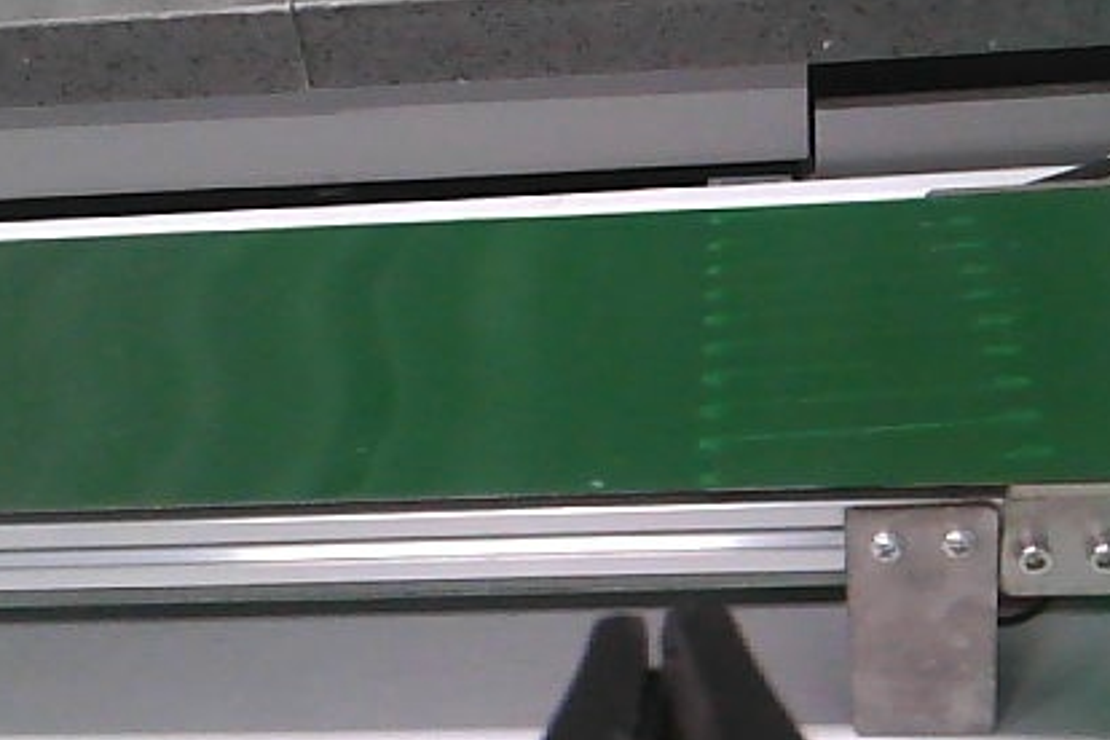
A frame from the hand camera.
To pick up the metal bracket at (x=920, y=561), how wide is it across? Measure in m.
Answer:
0.032m
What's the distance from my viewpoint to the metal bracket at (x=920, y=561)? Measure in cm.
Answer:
28.9cm
